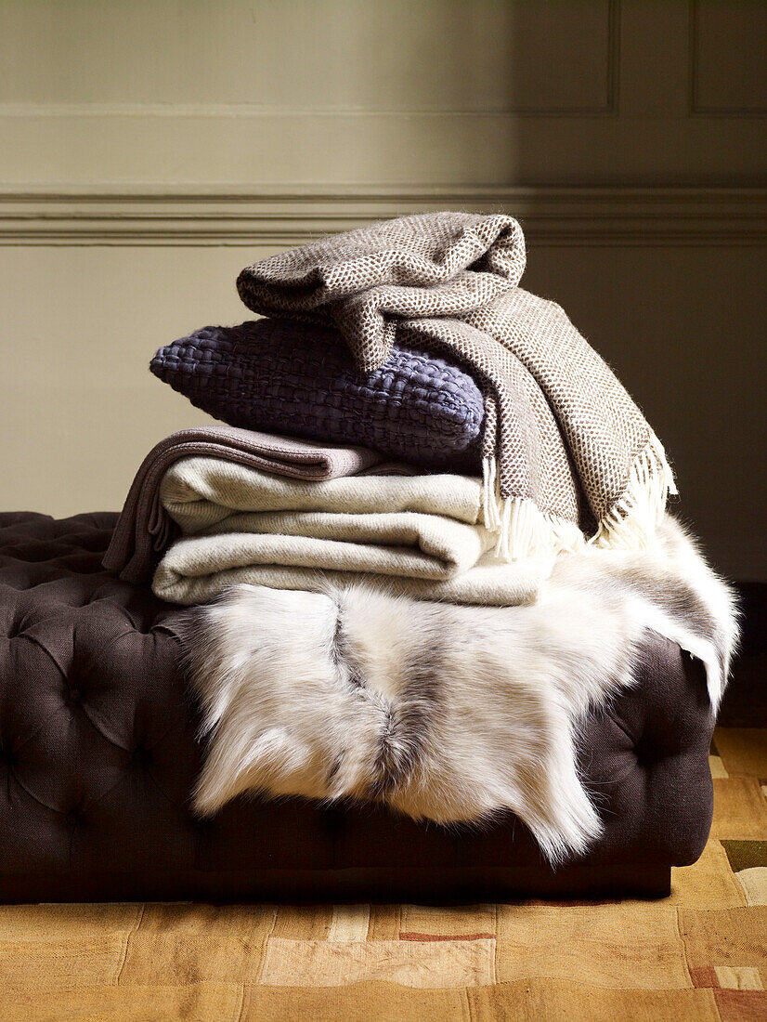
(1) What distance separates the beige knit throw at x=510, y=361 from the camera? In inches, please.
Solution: The beige knit throw at x=510, y=361 sits about 80.3 in away.
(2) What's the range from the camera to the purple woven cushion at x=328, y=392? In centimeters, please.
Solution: The purple woven cushion at x=328, y=392 sits about 197.7 cm away.
